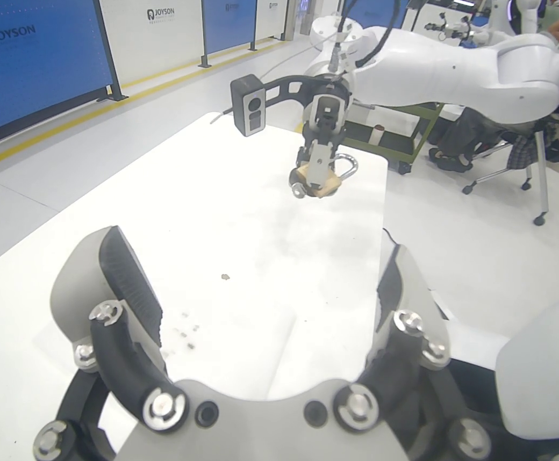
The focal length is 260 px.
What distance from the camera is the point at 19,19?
135.7 cm

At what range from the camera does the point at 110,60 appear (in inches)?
81.69

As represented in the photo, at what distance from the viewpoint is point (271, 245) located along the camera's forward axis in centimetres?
47.3

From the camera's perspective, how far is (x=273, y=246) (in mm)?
475

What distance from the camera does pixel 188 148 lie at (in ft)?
2.187

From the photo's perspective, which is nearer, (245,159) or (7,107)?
(245,159)

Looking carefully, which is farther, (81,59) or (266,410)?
(81,59)

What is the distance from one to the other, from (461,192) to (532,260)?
2.080ft

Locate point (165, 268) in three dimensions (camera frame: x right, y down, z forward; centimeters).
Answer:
(-18.4, 6.1, 40.6)

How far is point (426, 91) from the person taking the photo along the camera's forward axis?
0.384m

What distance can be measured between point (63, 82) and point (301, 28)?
15.612 ft

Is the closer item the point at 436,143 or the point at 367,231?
the point at 367,231

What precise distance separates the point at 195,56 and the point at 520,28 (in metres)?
3.179

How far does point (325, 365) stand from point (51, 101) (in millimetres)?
2539

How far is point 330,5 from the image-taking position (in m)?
4.479

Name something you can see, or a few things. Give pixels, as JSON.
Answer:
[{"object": "silvery curved shackle", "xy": [347, 163]}]

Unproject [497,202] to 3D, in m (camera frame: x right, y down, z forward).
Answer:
(1.621, -0.210, 1.885)

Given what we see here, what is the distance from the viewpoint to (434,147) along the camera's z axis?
7.653 ft
